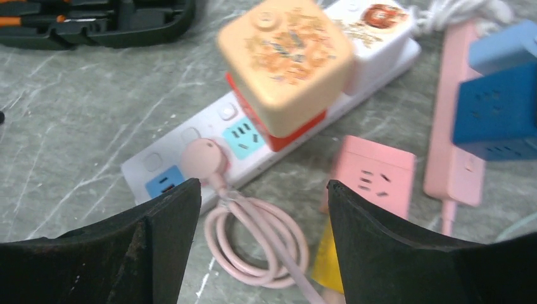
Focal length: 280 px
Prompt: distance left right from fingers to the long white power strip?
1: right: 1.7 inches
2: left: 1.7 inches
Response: 2

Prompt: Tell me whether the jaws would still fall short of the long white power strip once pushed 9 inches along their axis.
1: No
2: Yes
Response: 1

